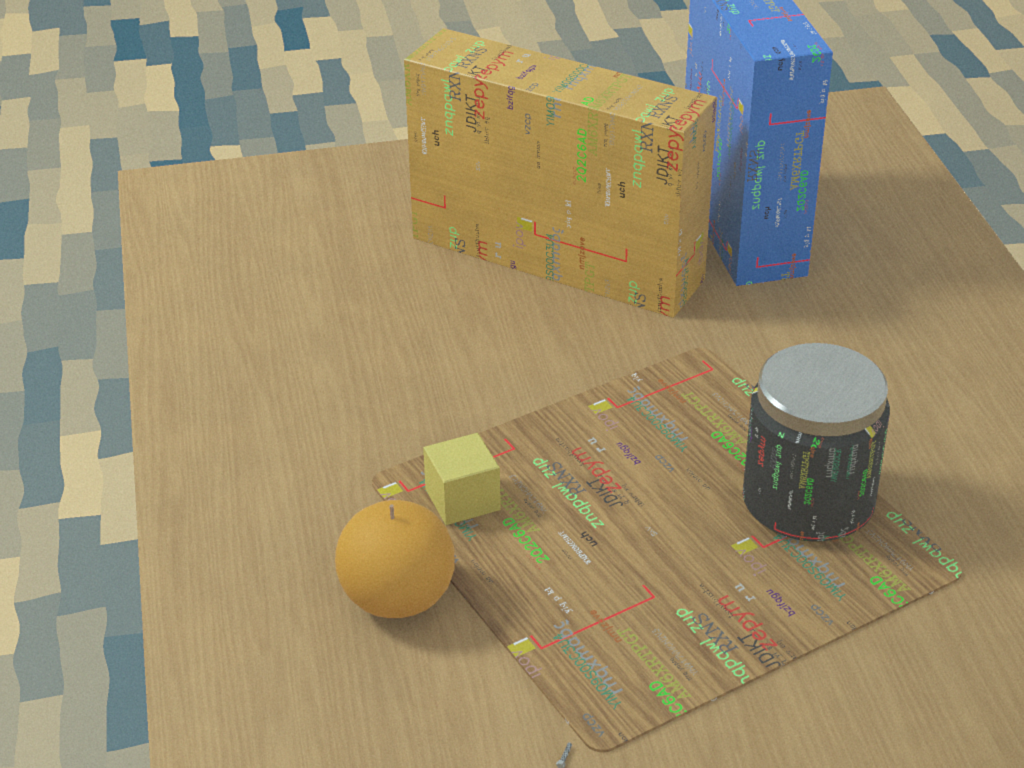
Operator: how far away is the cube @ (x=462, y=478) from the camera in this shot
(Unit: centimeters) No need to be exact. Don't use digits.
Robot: one hundred eighteen centimetres
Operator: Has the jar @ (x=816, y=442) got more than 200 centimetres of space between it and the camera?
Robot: no
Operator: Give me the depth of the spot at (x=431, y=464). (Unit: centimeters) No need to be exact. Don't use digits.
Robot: one hundred twenty centimetres
